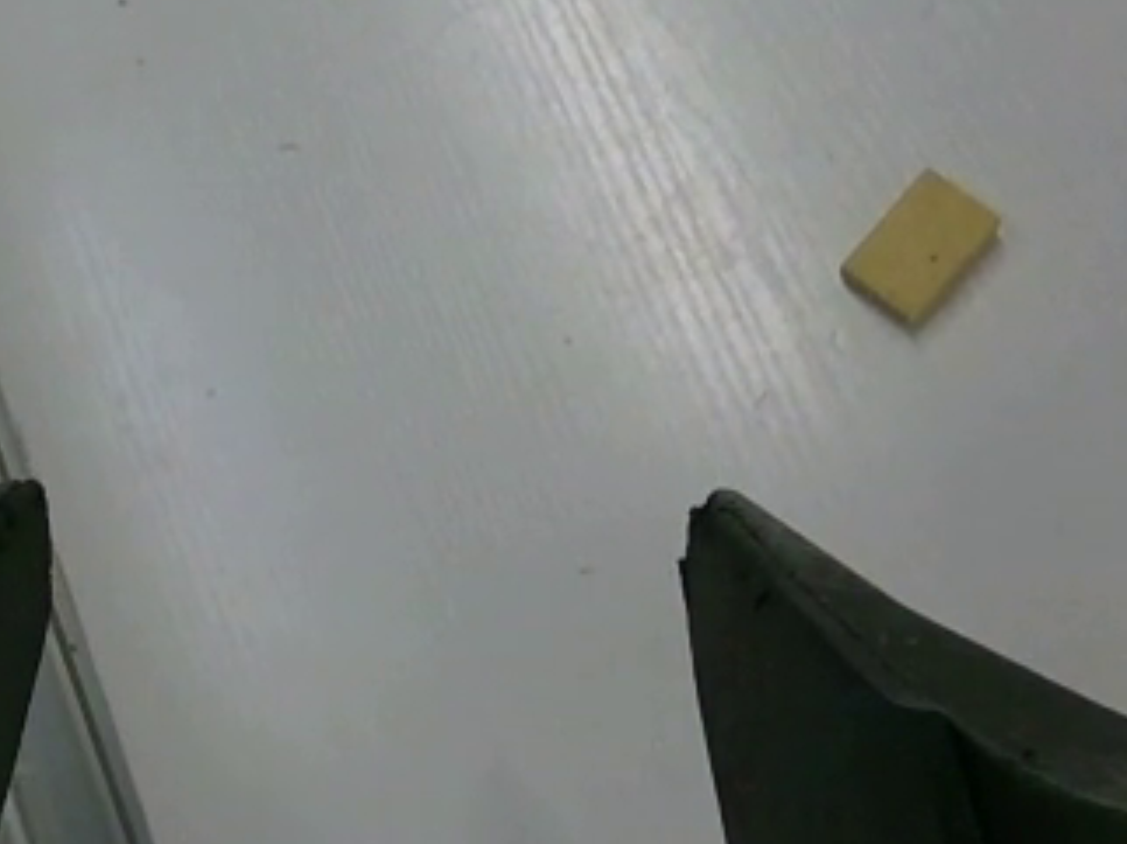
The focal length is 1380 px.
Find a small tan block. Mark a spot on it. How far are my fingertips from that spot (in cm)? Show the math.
Where the fingertips would meet: at (361, 517), depth ≈ 14.9 cm
Small tan block: at (932, 236), depth ≈ 32.9 cm
Forward = object depth − fingertip depth = 32.9 − 14.9 = 18.0 cm
Right of the fingertips ≈ 13.0 cm
Down from the fingertips ≈ -4.4 cm
Total distance = √(forward² + right² + down²) = √(18.0² + 13.0² + (-4.4)²) = 22.6 cm
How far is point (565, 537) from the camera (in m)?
0.351
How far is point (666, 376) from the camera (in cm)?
35.1
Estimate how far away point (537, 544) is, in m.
0.352
